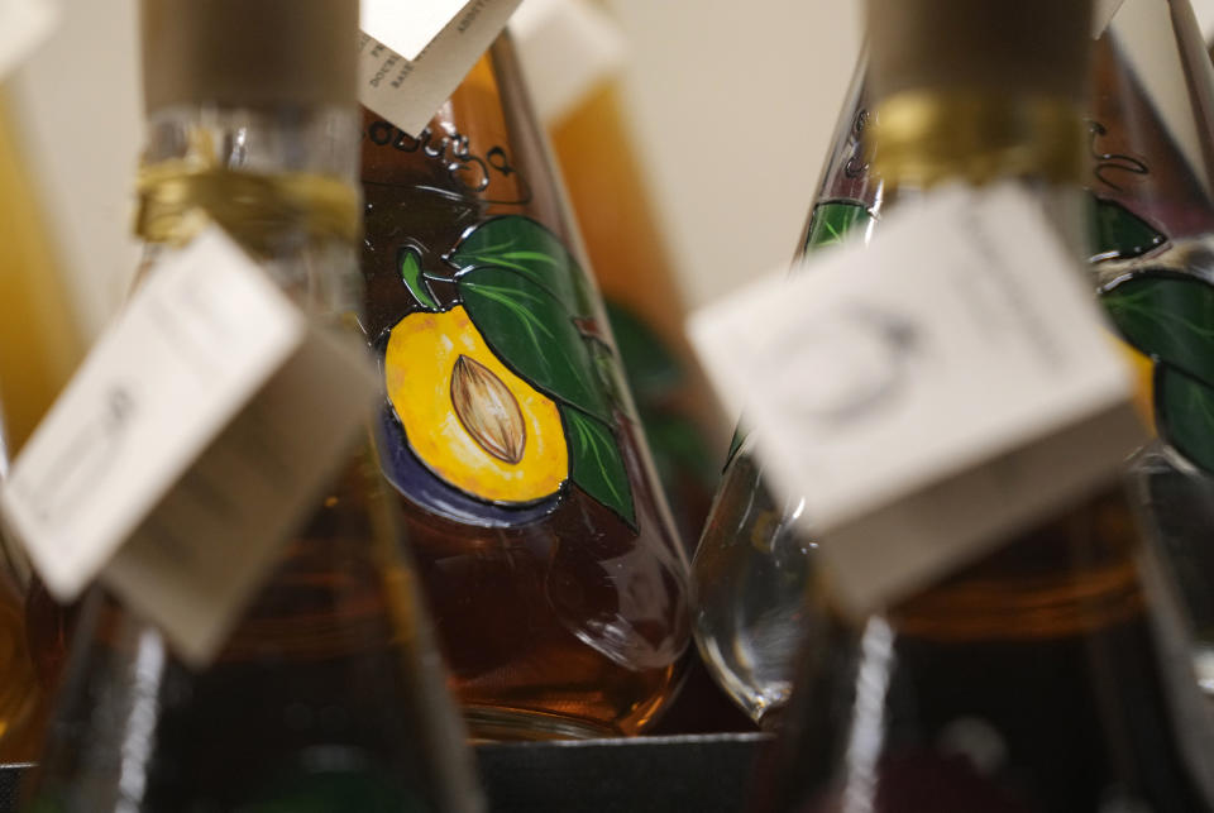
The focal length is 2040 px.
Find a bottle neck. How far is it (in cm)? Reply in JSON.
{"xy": [259, 192], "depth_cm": 29.2}
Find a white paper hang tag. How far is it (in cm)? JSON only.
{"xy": [926, 386], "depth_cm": 26.2}
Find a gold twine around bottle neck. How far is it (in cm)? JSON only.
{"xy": [244, 205], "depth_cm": 29.1}
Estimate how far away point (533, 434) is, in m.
0.38
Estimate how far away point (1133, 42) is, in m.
0.40
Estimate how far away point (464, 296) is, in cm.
39.2
